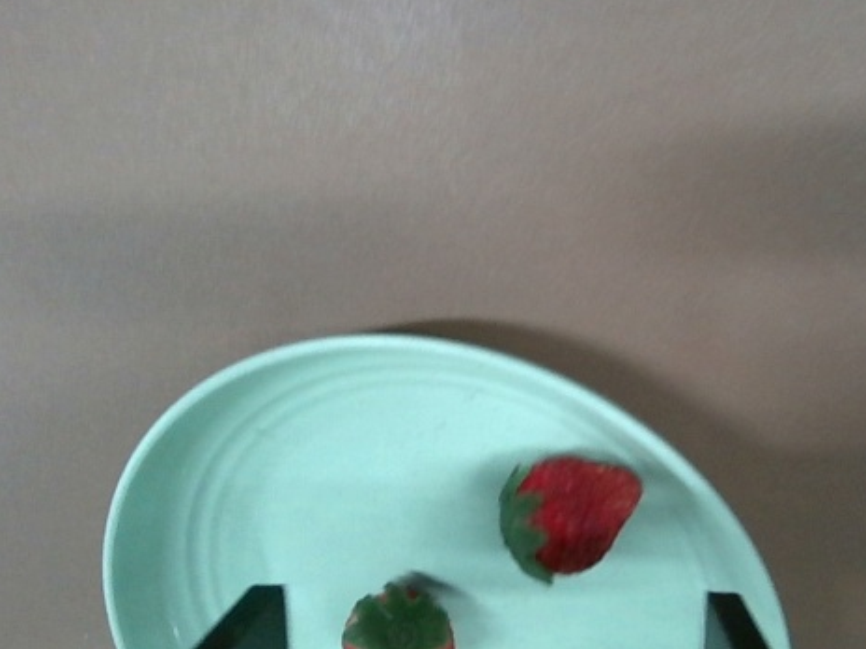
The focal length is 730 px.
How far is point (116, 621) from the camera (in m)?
0.216
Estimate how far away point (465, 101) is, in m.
0.174
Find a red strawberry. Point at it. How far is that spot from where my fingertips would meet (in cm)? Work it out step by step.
Where the fingertips would meet: at (496, 633), depth ≈ 16.4 cm
Red strawberry: at (566, 506), depth ≈ 17.7 cm
Ahead = object depth - fingertip depth = 17.7 - 16.4 = 1.3 cm
Right of the fingertips ≈ 1.6 cm
Down from the fingertips ≈ -2.7 cm
Distance = √(ahead² + right² + down²) = √(1.3² + 1.6² + (-2.7)²) = 3.4 cm
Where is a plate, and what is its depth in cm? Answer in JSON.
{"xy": [335, 465], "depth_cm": 21.1}
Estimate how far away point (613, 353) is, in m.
0.190
